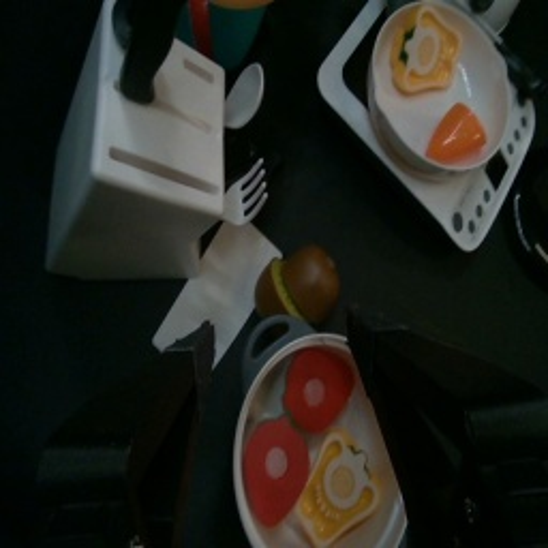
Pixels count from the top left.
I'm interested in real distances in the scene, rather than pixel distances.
Q1. How far are pixel x=7, y=326 and pixel x=11, y=277 from each other?
A1. 0.027 m

Q2. how far away is pixel x=369, y=26 from the camera in this shot
A2. 0.283 m

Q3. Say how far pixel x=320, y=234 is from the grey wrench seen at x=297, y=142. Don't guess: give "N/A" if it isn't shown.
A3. N/A

Q4. How far away does the stove seen at x=465, y=204 sit from the point where this was shot? Don't guess: give "N/A" if it isn't shown.
A4. 0.271 m

